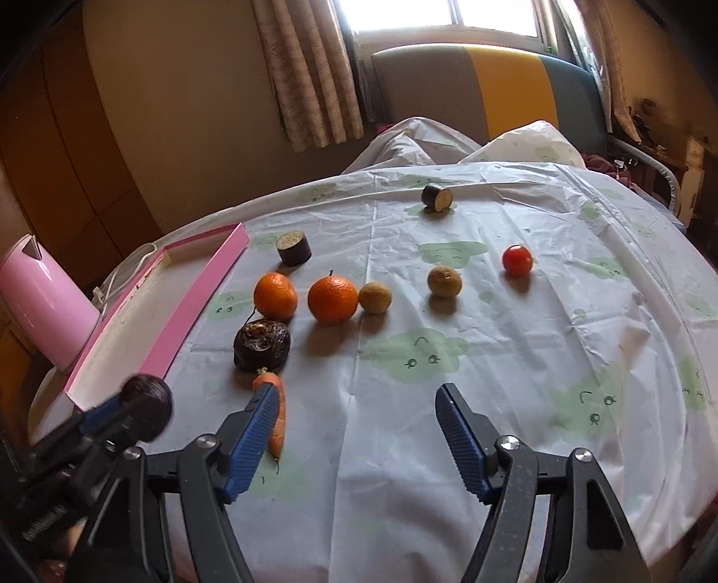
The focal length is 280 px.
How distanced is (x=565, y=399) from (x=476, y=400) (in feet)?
0.198

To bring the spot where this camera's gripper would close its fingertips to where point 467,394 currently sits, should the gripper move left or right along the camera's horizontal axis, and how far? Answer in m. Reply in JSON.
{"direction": "right", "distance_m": 0.066}

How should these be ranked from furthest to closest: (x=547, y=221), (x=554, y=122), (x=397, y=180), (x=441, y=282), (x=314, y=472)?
1. (x=554, y=122)
2. (x=397, y=180)
3. (x=547, y=221)
4. (x=441, y=282)
5. (x=314, y=472)

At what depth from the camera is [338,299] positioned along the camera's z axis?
19.9cm

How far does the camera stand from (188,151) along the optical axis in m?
1.076

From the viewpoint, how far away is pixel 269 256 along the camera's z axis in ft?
1.056

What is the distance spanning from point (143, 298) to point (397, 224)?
0.389 metres

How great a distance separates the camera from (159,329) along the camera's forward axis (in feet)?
0.861

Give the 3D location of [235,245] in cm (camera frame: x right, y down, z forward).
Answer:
(-15.5, -8.7, 32.3)

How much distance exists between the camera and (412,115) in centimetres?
82.1

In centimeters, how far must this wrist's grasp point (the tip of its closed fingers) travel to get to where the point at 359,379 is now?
5.0

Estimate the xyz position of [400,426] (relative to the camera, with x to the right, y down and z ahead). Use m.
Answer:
(0.025, 0.065, 0.148)

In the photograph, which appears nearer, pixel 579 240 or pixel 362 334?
pixel 362 334

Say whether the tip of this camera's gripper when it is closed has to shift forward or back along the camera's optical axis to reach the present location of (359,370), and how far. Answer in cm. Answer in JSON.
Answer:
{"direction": "forward", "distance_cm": 5.5}

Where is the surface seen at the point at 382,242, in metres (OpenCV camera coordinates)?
(0.028, -0.077, 0.292)

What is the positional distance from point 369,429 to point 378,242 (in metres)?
0.203

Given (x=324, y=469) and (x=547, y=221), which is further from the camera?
(x=547, y=221)

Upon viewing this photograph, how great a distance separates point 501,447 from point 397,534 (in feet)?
0.265

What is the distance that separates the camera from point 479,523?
9.6cm

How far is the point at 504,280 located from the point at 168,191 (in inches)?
68.51

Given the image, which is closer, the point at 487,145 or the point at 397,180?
the point at 397,180

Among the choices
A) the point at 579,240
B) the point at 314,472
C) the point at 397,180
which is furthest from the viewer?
the point at 397,180

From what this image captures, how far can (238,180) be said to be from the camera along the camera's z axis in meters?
1.215

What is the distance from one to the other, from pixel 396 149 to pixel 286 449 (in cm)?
68.0

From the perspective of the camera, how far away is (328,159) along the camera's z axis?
3.700ft

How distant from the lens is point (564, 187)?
0.976 feet

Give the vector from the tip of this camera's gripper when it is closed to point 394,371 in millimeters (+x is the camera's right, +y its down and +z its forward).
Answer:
(23, 2, 48)
